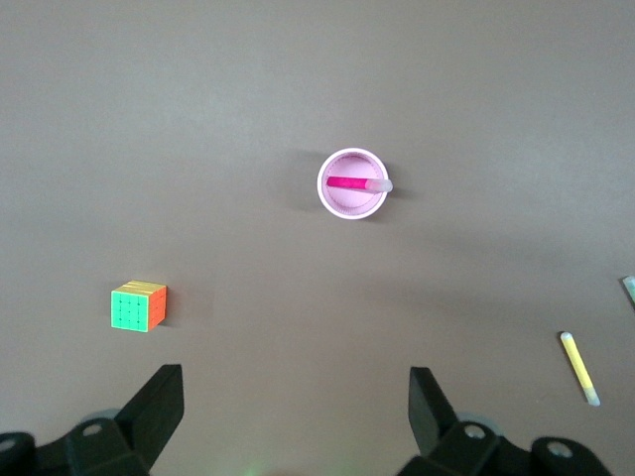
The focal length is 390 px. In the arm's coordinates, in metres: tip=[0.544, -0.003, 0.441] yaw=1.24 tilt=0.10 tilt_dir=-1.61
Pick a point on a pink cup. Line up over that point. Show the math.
Pink cup: pixel (355, 202)
Going straight down, the gripper lands at: (341, 248)
Offset right in the image ≈ 0.024 m
Offset up in the image ≈ 0.072 m
Image right, in the arm's axes = (cos(yaw), sin(yaw)) = (cos(1.24), sin(1.24)) = (0.325, 0.946)
Image up, in the arm's axes = (-sin(yaw), cos(yaw)) = (-0.946, 0.325)
Move = offset right * image right + offset up * image up = 0.024 * (0.325, 0.946) + 0.072 * (-0.946, 0.325) = (-0.060, 0.046) m
New position = tip + move = (0.544, -0.003) + (-0.060, 0.046) = (0.484, 0.043) m
Length of the move = sqrt((-0.060)^2 + 0.046^2) = 0.076 m
Lined up already (within 0.02 m)? 0.076 >= 0.02, so no
